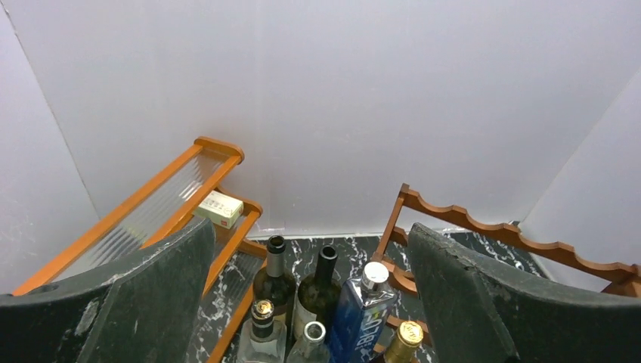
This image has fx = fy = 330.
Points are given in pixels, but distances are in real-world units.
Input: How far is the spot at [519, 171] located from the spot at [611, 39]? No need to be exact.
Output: Around 0.34 metres, point to point.
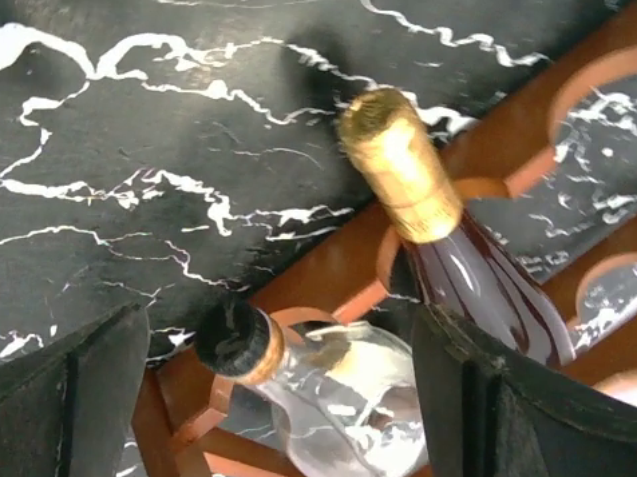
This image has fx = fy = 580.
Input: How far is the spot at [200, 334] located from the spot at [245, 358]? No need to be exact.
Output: Around 0.02 metres, point to point.
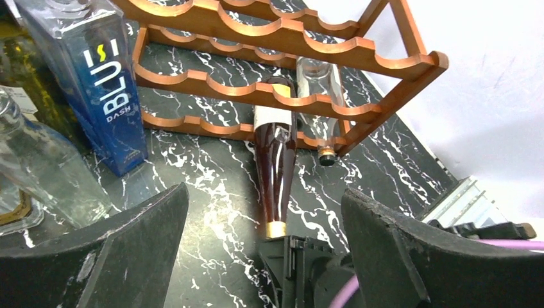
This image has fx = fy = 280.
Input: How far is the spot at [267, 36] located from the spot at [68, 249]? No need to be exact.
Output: Around 0.30 metres, point to point.
